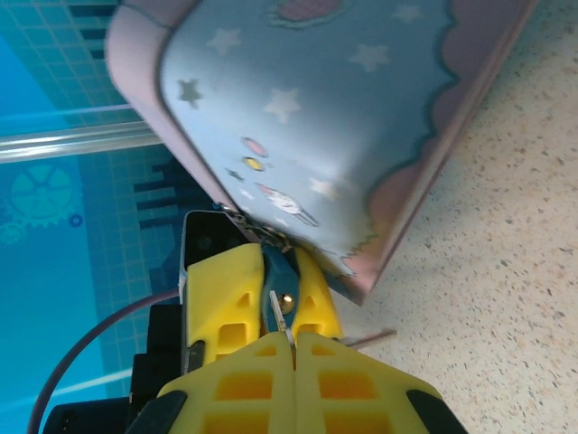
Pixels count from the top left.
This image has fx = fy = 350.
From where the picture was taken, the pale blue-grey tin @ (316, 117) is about 6 cm away.
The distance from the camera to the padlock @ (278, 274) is 12 cm.
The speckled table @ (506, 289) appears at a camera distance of 21 cm.
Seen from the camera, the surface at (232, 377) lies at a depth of 7 cm.
